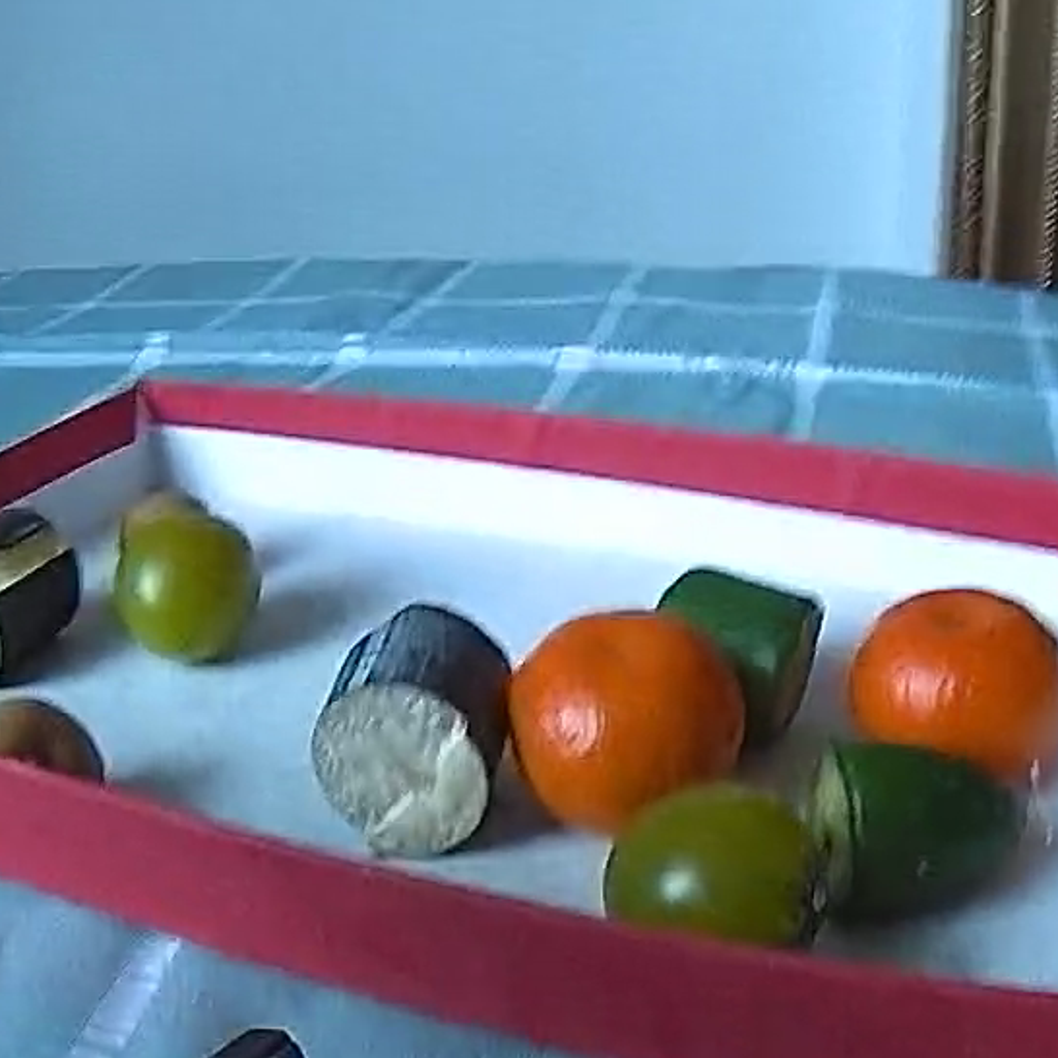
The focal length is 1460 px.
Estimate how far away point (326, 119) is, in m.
0.857
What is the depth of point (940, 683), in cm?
28.1
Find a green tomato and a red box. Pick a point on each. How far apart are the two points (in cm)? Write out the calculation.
Green tomato: at (185, 570), depth ≈ 31.3 cm
Red box: at (1014, 1024), depth ≈ 19.1 cm
Offset in the image plane ≈ 17.8 cm
Depth offset = 31.3 - 19.1 = 12.2 cm
Straight-line distance = sqrt(offset in the image plane^2 + depth offset^2) = sqrt(17.8^2 + 12.2^2) = 21.6 cm
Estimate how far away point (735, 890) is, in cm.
22.3
